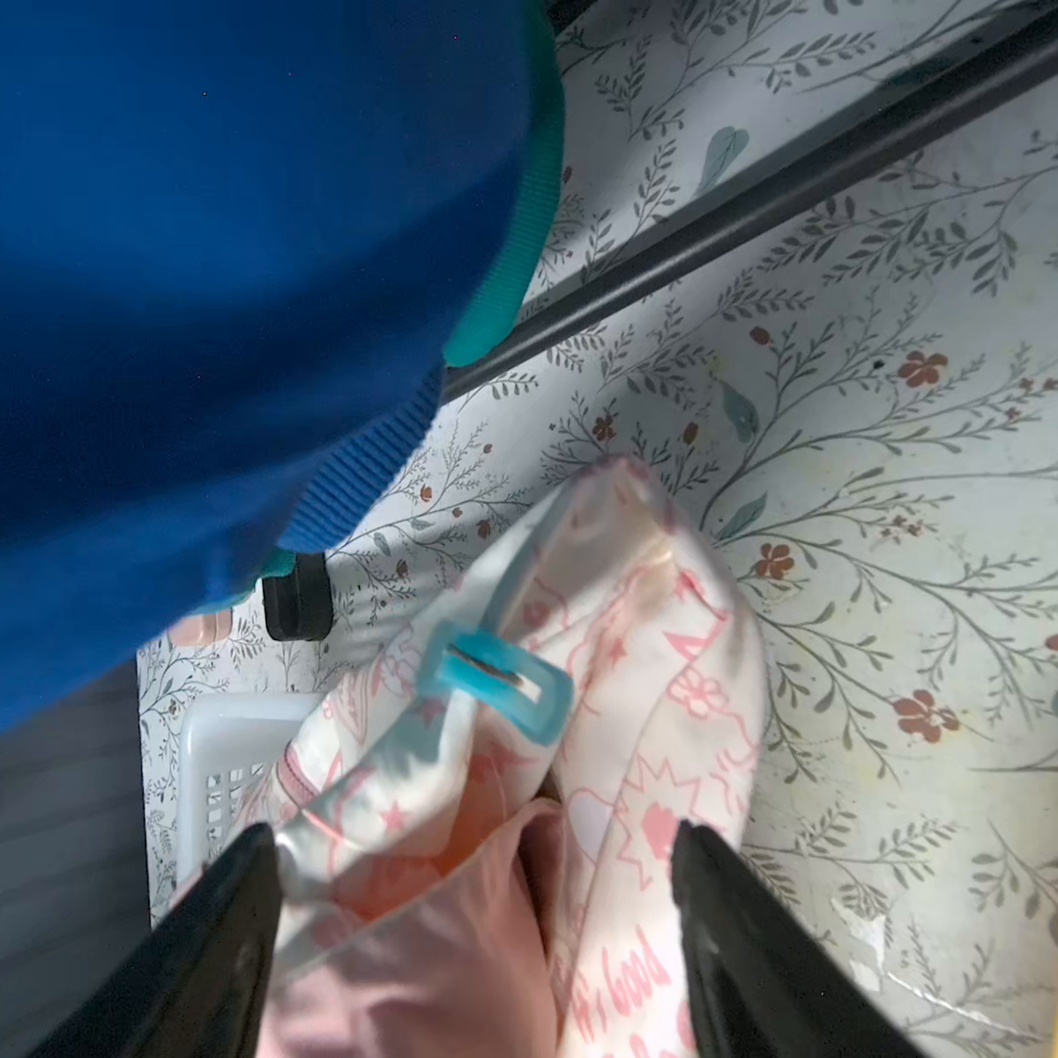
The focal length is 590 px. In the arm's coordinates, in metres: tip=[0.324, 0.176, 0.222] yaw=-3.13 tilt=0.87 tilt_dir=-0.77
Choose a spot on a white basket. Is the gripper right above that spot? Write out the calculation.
White basket: pixel (238, 755)
Going straight down, the gripper lands at: (803, 689)
Error right in the image ~ -0.330 m
Error up in the image ~ -0.065 m
Image right, in the arm's axes = (cos(yaw), sin(yaw)) = (cos(-3.13), sin(-3.13)) = (-1.000, -0.012)
Image up, in the arm's axes = (-sin(yaw), cos(yaw)) = (0.012, -1.000)
Move = error right * image right + error up * image up = -0.330 * (-1.000, -0.012) + (-0.065) * (0.012, -1.000) = (0.329, 0.069) m
Target = tip + move = (0.324, 0.176) + (0.329, 0.069) = (0.653, 0.245) m
Distance to move = sqrt(0.329**2 + 0.069**2) = 0.336 m
Lined up (within 0.02 m)? 0.336 >= 0.02, so no
